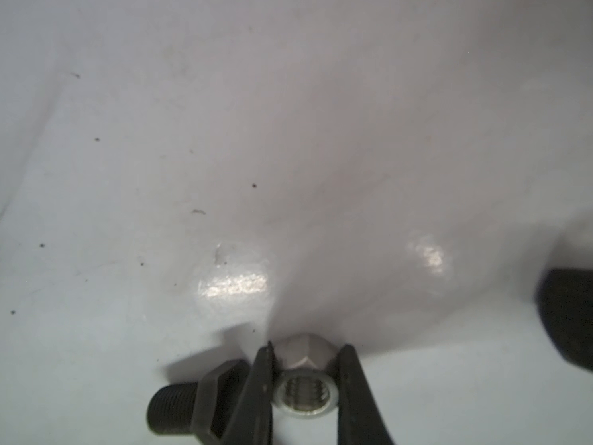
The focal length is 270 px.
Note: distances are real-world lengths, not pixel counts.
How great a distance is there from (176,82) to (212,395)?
90 millimetres

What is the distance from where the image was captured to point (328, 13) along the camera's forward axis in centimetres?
6.0

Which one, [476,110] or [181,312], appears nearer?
[476,110]

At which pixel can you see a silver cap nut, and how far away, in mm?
(302, 379), 97 mm

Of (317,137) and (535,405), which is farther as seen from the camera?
(535,405)

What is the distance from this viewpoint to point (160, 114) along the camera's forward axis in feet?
0.238

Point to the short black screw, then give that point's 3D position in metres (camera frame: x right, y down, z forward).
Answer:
(187, 405), at (-0.039, 0.061, 0.100)

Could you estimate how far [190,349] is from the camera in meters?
0.108

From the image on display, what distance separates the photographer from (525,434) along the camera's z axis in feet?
0.343

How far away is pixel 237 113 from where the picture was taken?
0.231 feet

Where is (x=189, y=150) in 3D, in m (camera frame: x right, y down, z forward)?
(-0.030, -0.019, 0.076)

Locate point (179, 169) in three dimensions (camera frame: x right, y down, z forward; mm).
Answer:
(-34, -15, 79)

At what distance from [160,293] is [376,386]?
0.087 m

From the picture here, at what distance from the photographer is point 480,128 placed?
0.065 metres

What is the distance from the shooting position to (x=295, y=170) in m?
0.075

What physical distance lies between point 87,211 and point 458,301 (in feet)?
0.402

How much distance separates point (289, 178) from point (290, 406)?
0.242 feet

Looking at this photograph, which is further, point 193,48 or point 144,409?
point 144,409

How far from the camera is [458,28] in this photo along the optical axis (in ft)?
0.190
